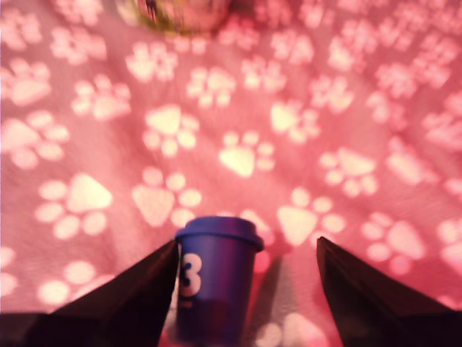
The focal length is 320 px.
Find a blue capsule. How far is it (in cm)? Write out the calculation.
Pixel: (217, 283)
Endpoints: (178, 280), (251, 282)
Span in the image = sqrt((251 - 178)^2 + (282 - 280)^2) = 73 px
Actual span: about 2.5 cm
Depth = focal length * actual span / span in the image = 320 * 2.5 / 73 = 11.0 cm
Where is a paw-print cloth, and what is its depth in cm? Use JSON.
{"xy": [238, 144], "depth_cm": 17.5}
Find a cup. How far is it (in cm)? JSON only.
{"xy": [181, 14], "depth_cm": 21.0}
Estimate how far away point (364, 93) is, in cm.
21.2
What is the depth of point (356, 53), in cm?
23.4
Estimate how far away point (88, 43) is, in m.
0.194
